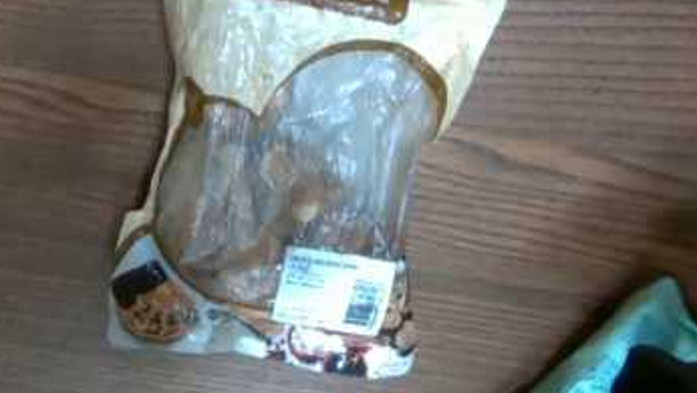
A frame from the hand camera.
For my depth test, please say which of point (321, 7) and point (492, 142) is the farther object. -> point (492, 142)
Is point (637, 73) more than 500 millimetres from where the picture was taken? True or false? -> false
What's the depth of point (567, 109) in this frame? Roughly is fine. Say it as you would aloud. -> three hundred thirty-four millimetres
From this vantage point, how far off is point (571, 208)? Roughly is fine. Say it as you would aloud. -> three hundred forty-four millimetres
